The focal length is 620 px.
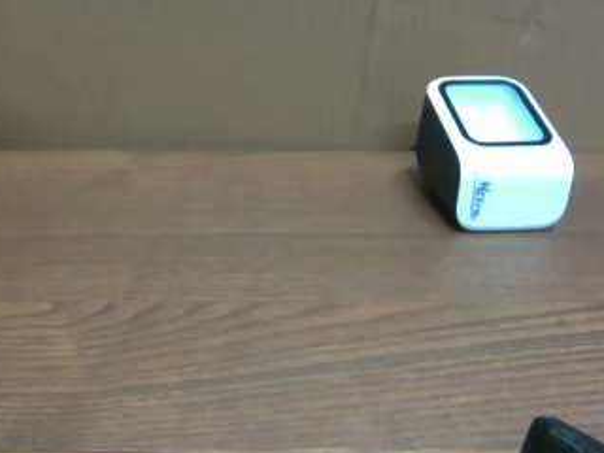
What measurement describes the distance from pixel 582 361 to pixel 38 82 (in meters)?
0.51

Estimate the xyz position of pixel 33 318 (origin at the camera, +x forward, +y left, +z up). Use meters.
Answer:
(0.365, 0.170, -0.058)

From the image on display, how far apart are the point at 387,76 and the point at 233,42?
15.4 cm

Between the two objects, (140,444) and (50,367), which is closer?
(140,444)

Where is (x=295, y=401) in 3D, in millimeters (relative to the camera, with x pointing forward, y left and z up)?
(333, 5, -94)

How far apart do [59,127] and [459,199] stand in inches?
15.18

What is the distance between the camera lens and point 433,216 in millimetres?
535

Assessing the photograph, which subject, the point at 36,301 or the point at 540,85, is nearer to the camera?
the point at 36,301

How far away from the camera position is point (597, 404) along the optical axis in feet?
1.18

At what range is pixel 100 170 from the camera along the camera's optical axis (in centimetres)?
55.5

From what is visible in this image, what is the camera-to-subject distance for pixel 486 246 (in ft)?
1.64

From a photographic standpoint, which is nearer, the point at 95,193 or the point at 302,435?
the point at 302,435

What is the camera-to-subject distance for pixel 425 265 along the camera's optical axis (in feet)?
1.53

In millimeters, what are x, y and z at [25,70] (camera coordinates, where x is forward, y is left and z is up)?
(564, 269, 154)

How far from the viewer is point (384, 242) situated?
49.1cm

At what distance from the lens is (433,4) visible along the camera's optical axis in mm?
595

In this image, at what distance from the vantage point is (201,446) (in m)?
0.30

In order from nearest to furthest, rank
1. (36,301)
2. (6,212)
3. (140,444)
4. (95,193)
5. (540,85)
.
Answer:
1. (140,444)
2. (36,301)
3. (6,212)
4. (95,193)
5. (540,85)

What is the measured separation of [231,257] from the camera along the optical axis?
1.477 feet

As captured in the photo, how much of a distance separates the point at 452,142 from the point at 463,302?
0.449 ft

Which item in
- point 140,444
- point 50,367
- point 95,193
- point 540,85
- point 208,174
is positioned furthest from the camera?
point 540,85

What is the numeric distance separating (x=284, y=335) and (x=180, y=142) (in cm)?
30.8

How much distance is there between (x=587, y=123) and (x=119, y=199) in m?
0.47
